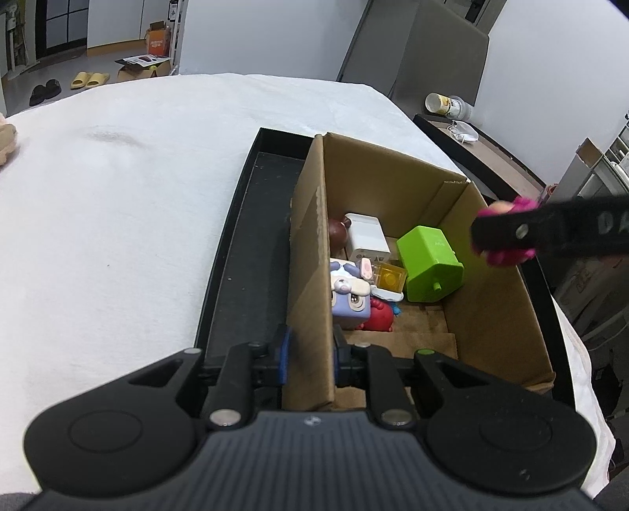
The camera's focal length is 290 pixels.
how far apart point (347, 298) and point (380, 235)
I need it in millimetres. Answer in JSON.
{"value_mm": 93}
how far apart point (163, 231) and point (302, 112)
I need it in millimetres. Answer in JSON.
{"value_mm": 323}
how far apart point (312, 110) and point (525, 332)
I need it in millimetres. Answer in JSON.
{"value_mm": 455}
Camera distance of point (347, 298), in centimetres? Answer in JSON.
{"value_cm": 18.9}
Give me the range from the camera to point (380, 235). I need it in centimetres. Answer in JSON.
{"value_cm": 25.9}
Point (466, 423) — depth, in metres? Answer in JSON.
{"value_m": 0.051}
